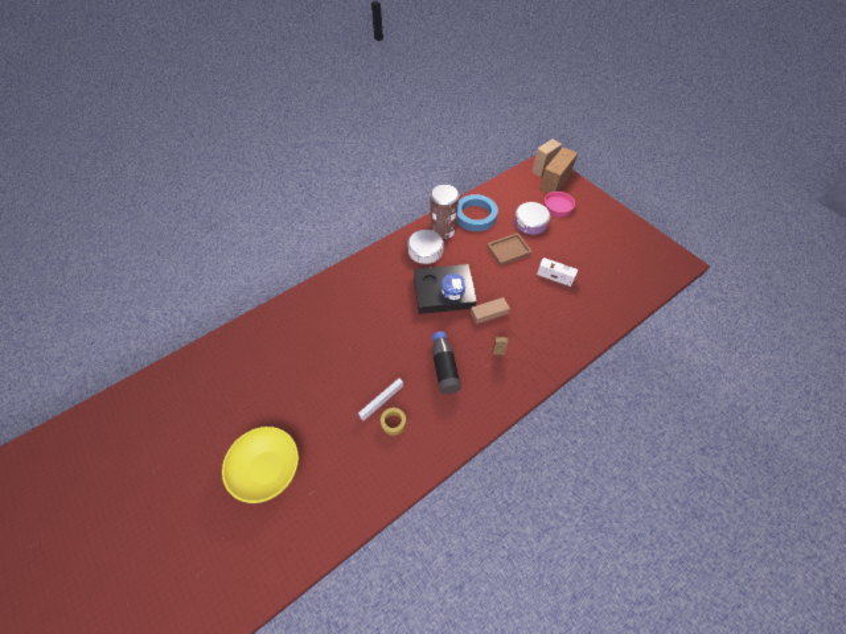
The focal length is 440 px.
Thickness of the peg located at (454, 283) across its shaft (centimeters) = 5.3
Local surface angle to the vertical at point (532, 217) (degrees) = 88
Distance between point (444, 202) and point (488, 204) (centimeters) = 18.4
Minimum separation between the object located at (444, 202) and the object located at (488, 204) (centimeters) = 1.3
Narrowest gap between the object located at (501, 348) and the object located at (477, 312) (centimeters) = 7.0
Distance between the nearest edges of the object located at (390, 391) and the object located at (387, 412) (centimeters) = 2.0
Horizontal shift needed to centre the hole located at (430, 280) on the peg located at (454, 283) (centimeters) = 5.8
